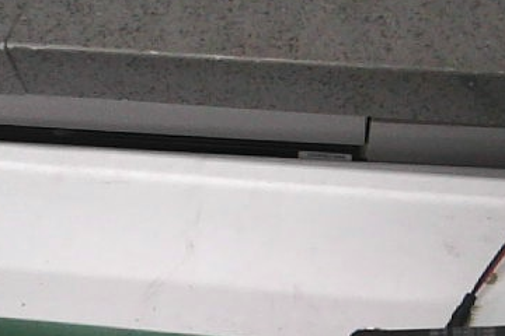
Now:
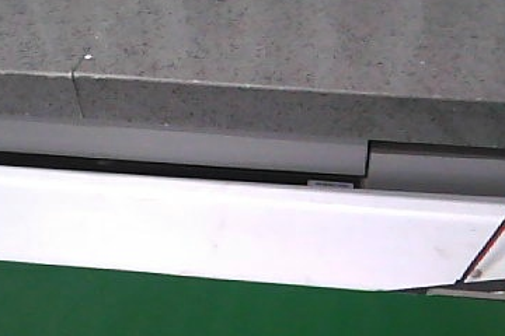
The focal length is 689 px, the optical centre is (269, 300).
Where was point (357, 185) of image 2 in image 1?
[356, 156]
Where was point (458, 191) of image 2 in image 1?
[473, 163]
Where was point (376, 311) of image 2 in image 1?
out of view
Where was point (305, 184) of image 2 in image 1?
[295, 156]
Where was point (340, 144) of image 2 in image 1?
[334, 116]
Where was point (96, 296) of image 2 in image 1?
out of view
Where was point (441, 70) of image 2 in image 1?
[456, 26]
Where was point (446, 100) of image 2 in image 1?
[461, 73]
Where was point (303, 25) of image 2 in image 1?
out of view
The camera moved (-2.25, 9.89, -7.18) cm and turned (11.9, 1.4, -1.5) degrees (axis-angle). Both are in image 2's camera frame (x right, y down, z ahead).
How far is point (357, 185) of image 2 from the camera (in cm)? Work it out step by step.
Match in image 1: (356, 156)
Lens distortion: small
Without the rotation = (356, 156) rotated by (-11.9, -1.4, 1.5) degrees = (339, 303)
Parallax in y = 303 - 185 = 118 px
Pixels from centre = 303 - 300 = 3 px
Depth = (focal length · move down - pixels from centre · move ahead) / parallax = (689 · 9.89 - 3 · (-7.18)) / 118 = (6814.21 - (-21.54)) / 118 = 6835.75 / 118 = 57.9 cm
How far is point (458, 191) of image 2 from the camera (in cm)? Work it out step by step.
Match in image 1: (473, 163)
Lens distortion: small
Without the rotation = (473, 163) rotated by (-11.9, -1.4, 1.5) degrees = (453, 313)
Parallax in y = 313 - 191 = 122 px
Pixels from centre = 313 - 300 = 13 px
Depth = (focal length · move down - pixels from centre · move ahead) / parallax = (689 · 9.89 - 13 · (-7.18)) / 122 = (6814.21 - (-93.34)) / 122 = 6907.55 / 122 = 56.6 cm
